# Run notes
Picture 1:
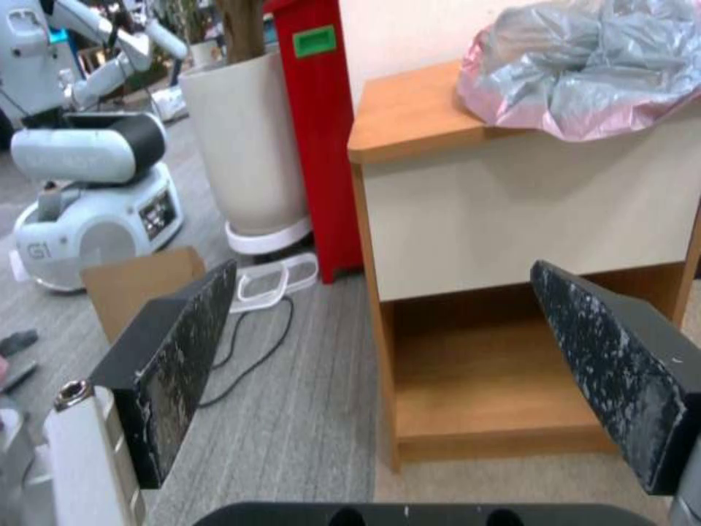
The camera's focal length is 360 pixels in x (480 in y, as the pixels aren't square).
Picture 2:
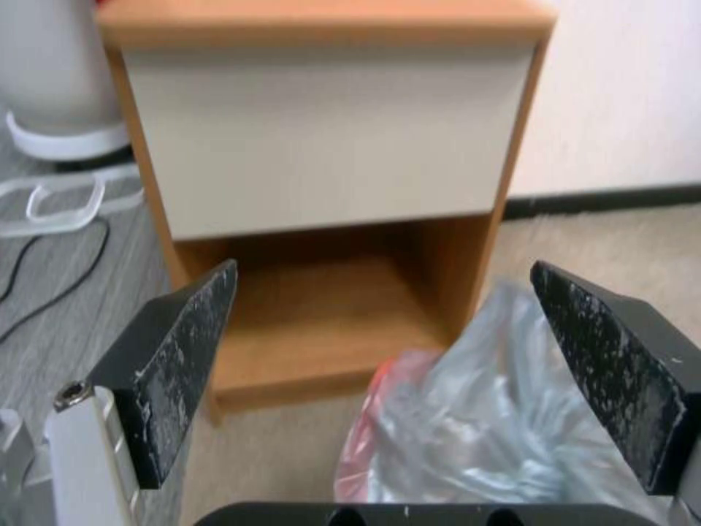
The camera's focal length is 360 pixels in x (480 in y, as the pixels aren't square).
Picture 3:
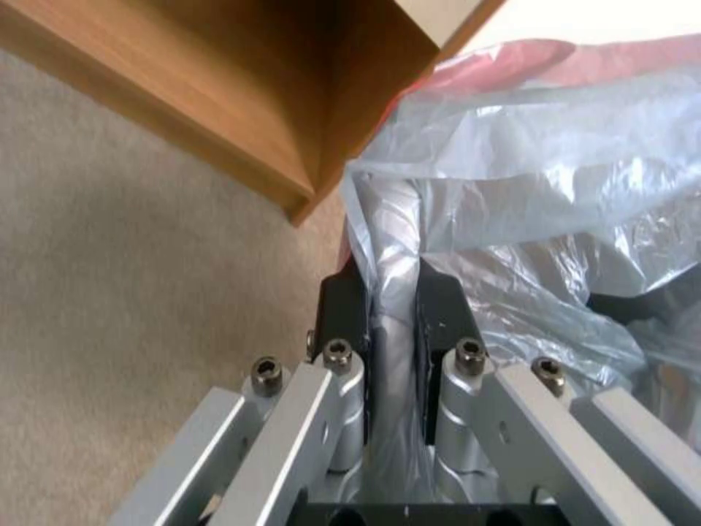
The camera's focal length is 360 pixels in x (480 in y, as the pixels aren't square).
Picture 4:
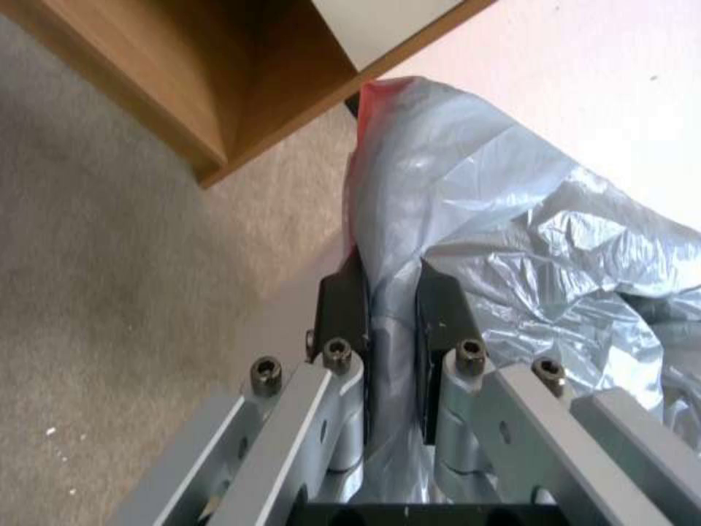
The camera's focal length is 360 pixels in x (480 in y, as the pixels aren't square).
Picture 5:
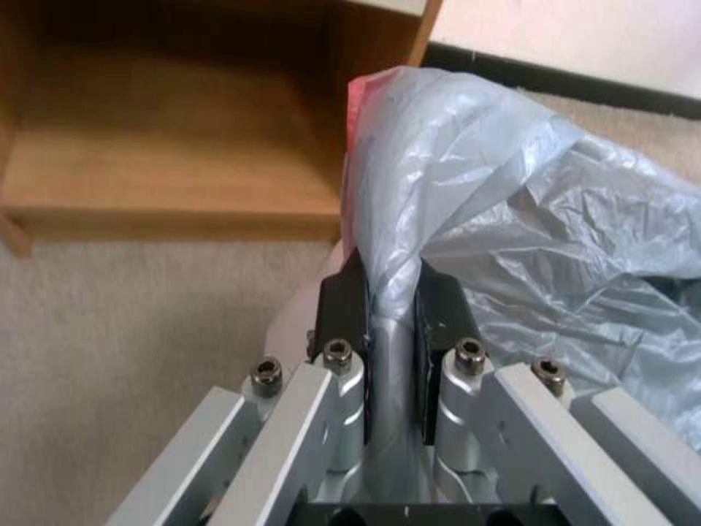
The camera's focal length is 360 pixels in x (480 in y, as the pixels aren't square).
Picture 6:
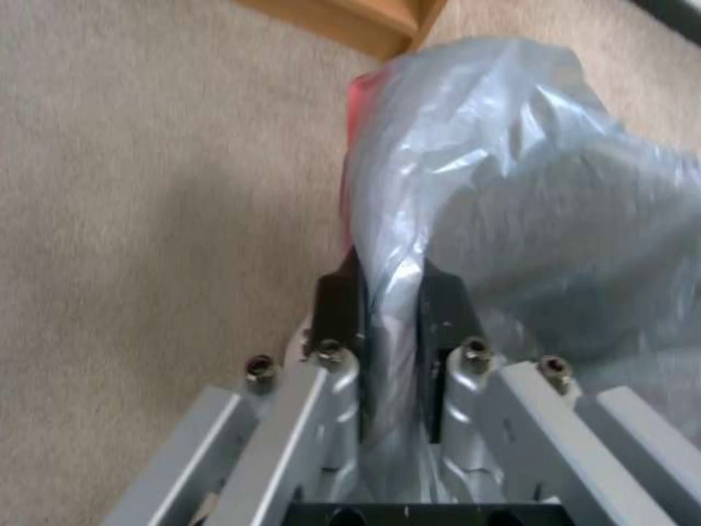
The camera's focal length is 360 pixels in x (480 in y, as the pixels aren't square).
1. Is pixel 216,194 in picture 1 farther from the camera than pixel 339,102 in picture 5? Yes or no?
yes
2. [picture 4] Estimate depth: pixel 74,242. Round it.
15 inches
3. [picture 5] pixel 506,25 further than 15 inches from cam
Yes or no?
yes
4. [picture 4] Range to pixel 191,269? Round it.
18 inches
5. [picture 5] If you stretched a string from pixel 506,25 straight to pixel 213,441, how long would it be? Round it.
33 inches
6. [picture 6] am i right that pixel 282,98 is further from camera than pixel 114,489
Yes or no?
yes
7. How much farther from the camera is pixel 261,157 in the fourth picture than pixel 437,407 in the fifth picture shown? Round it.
20 inches
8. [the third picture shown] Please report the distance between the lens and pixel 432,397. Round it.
4 inches
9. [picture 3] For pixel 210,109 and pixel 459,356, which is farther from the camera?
pixel 210,109
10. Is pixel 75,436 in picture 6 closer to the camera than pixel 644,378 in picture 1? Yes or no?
no
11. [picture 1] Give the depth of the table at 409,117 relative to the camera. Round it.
17 inches
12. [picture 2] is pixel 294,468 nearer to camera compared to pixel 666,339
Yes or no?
no
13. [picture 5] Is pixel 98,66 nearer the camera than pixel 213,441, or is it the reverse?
pixel 213,441
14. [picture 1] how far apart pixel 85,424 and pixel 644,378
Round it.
4 inches
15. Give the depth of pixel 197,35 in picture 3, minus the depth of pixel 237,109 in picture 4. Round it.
-3 inches
